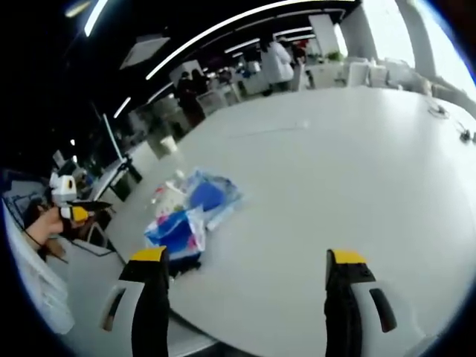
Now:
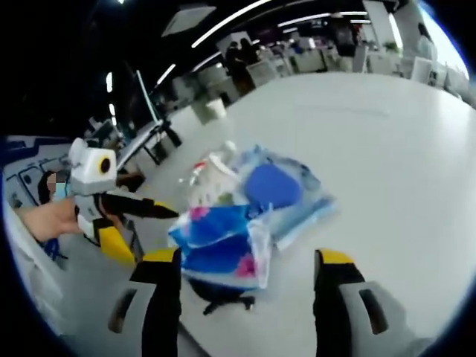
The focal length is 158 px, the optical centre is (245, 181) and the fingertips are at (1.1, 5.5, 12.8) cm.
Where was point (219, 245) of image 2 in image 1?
[174, 232]
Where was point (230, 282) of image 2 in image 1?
[184, 253]
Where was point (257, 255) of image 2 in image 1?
[195, 231]
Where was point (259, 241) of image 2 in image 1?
[195, 223]
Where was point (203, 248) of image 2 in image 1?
[165, 236]
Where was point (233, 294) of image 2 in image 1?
[187, 261]
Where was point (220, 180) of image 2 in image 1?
[173, 196]
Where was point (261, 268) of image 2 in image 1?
[198, 238]
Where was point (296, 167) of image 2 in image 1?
[223, 182]
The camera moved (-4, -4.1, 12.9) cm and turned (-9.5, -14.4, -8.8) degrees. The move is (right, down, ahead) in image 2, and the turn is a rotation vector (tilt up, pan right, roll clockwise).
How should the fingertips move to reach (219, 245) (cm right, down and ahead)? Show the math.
Same point in image 1: (174, 232)
Lens distortion: large, but it mostly cancels out here
With the camera's turn undone = (174, 232) rotated by (9.5, 14.4, 8.8) degrees = (215, 194)
Shift in y = 194 - 245 = -51 px
Pixels from centre = 194 - 181 = 13 px
Depth = (focal length * move down - pixels from centre * move ahead) / shift = (158 * (-4.1) - 13 * 12.9) / (-51) = (-647.8 - 167.7) / (-51) = -815.5 / (-51) = 16.0 cm
Right of the camera ~ -2.8 cm
Down from the camera ~ 7.0 cm
From the fingertips = (right, down, depth) - fingertips = (-2.8, 7.0, 16.0) - (1.1, 5.5, 12.8) = (-3.9, 1.5, 3.2) cm
Is that point where the fingertips would close? no
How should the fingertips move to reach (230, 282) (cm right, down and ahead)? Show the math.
Same point in image 1: (184, 253)
Lens distortion: too large to triangulate
Depth ~ 15.1 cm
Right of the camera ~ -1.6 cm
Down from the camera ~ 11.4 cm
From the fingertips = (right, down, depth) - fingertips = (-1.6, 11.4, 15.1) - (1.1, 5.5, 12.8) = (-2.7, 5.9, 2.3) cm
Is that point where the fingertips would close? no
